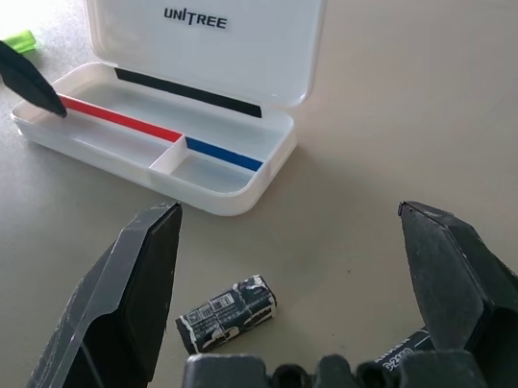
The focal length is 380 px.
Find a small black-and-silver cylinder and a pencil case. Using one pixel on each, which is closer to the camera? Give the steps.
Small black-and-silver cylinder: pixel (229, 316), depth ≈ 16.3 cm
Pencil case: pixel (200, 98), depth ≈ 28.8 cm
Depths: 16.3 < 28.8
Closer to the camera: small black-and-silver cylinder
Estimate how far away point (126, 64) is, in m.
0.304
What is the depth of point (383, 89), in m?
0.299
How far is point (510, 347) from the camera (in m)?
0.075
